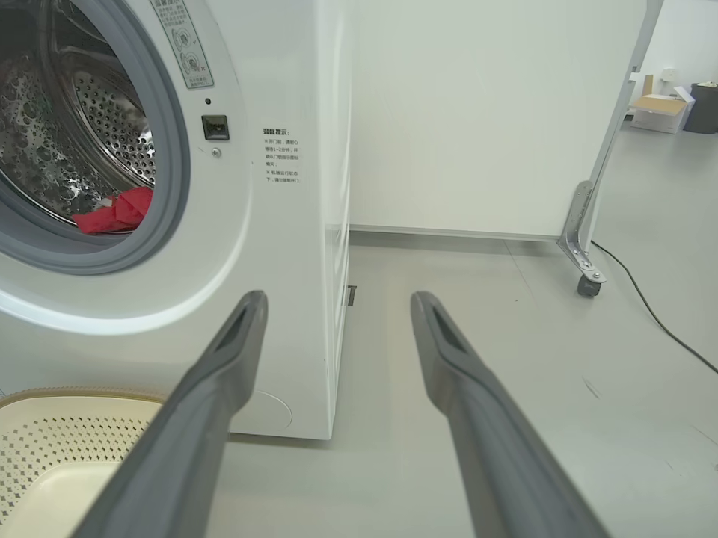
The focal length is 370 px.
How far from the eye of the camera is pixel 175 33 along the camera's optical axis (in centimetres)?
27.0

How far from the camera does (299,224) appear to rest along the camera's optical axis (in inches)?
13.07

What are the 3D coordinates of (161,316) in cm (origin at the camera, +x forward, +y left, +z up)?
(39.8, 23.0, -5.4)

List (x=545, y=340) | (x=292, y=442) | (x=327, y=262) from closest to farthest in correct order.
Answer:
1. (x=327, y=262)
2. (x=292, y=442)
3. (x=545, y=340)

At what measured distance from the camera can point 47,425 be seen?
422 millimetres

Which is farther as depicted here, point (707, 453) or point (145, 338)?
point (707, 453)

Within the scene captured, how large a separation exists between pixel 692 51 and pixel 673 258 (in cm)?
219.9

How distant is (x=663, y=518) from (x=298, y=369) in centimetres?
50.5

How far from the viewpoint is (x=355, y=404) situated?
1.936 ft

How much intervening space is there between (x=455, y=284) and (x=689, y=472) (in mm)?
528

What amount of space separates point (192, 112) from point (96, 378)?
0.375 m

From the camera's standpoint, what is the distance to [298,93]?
279mm

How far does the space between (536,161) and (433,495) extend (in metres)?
0.752

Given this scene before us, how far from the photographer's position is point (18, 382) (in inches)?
17.74

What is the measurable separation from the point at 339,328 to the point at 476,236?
58.2 cm

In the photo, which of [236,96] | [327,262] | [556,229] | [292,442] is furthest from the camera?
[556,229]

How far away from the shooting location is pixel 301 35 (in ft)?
0.855

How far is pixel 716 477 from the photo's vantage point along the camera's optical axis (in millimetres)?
507

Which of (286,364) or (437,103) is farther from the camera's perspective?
(437,103)

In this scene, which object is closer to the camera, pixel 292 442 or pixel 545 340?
pixel 292 442

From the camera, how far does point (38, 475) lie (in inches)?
16.79

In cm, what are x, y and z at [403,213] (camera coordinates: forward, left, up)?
(95.1, -11.0, 14.1)

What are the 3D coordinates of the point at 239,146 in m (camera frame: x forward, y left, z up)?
(0.310, 0.102, 0.105)
